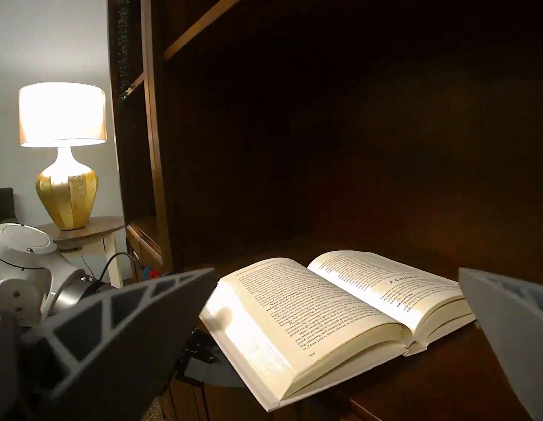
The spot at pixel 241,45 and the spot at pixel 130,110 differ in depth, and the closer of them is the spot at pixel 241,45.
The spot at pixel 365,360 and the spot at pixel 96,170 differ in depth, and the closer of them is the spot at pixel 365,360.
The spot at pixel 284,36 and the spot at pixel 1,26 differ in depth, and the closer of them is the spot at pixel 284,36.
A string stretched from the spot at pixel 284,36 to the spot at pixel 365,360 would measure 0.5 metres.
